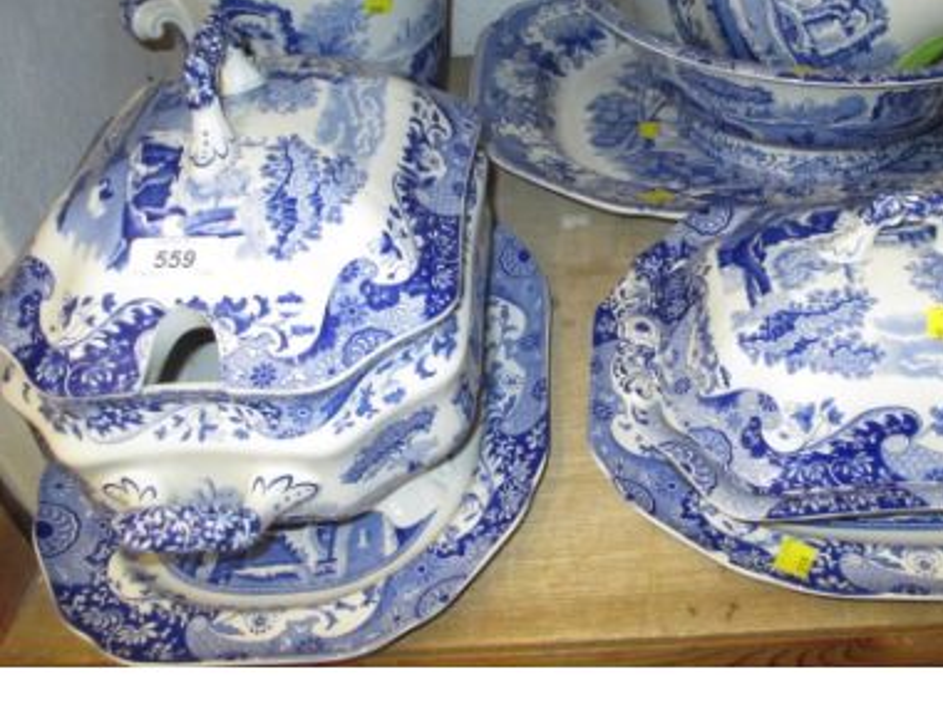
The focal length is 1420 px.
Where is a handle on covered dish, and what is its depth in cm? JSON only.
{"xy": [212, 522], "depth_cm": 63.9}
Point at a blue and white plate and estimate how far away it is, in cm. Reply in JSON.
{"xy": [333, 546], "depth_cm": 76.3}
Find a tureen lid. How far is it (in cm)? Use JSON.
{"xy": [882, 316], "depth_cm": 73.0}
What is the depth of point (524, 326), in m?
0.866
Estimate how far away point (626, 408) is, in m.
0.788
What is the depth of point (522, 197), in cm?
101.1
